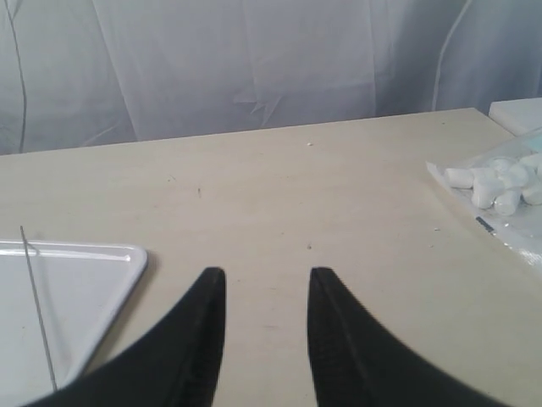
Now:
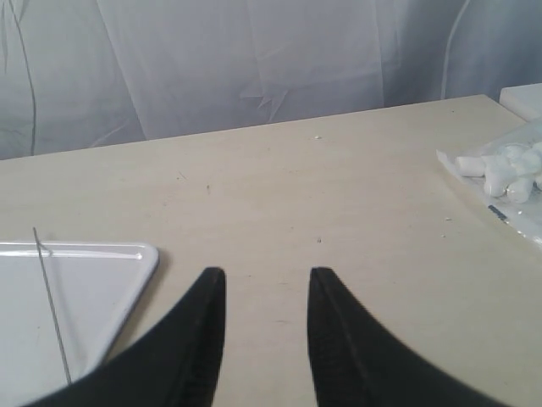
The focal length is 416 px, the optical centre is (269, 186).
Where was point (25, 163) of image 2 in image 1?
[14, 160]
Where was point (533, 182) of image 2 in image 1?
[521, 195]
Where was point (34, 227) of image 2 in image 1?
[21, 226]
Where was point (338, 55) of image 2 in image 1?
[332, 64]
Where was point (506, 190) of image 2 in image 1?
[493, 202]
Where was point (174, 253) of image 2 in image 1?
[164, 255]
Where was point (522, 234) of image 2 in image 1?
[509, 246]
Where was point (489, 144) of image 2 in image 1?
[479, 157]
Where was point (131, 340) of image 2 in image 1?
[119, 341]
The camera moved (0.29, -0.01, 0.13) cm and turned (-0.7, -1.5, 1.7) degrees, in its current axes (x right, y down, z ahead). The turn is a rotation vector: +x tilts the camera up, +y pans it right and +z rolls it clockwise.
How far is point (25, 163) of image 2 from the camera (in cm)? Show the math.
Same point in image 1: (14, 160)
Lens distortion: small
Without the rotation = (14, 160) rotated by (0.7, 1.5, -1.7) degrees = (28, 163)
Disparity in x = 28 - 25 = 3 px, too small to triangulate
Depth ≈ 69.8 cm
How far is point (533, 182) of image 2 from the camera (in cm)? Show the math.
Same point in image 1: (521, 195)
Lens distortion: small
Without the rotation = (521, 195) rotated by (0.7, 1.5, -1.7) degrees = (536, 182)
Disparity in x = 536 - 533 = 3 px, too small to triangulate
Depth ≈ 44.7 cm
